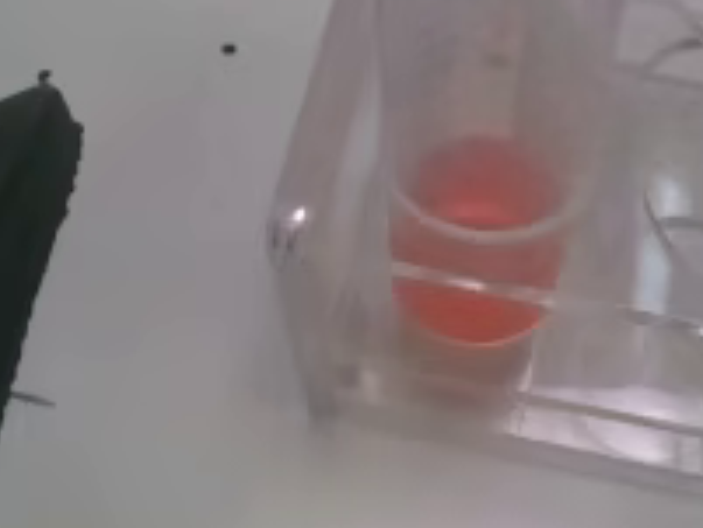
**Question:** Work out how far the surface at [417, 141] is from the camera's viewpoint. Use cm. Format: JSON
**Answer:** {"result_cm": 15.9}

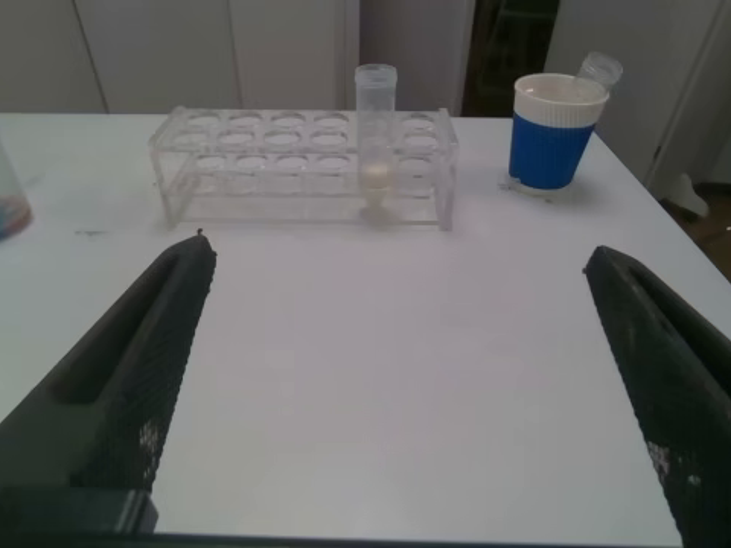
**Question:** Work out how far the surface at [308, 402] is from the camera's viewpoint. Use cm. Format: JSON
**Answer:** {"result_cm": 28.0}

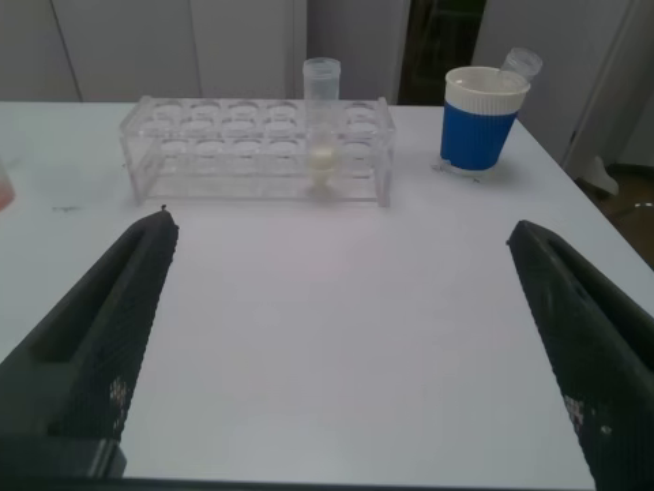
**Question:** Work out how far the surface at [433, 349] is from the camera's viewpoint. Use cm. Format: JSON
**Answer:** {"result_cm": 29.0}

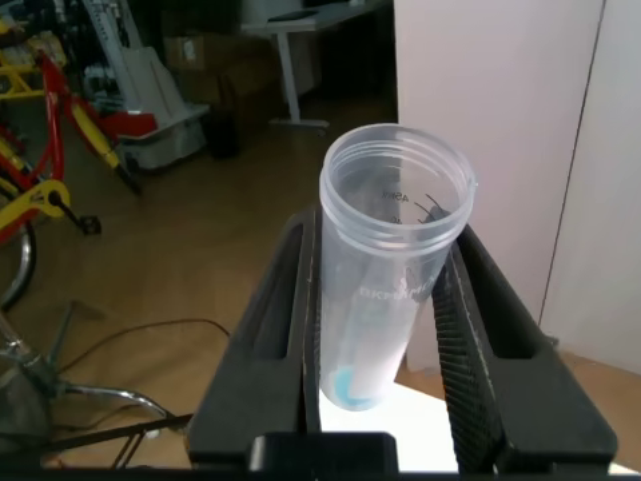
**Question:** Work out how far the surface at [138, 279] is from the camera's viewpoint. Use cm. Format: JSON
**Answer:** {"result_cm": 196.3}

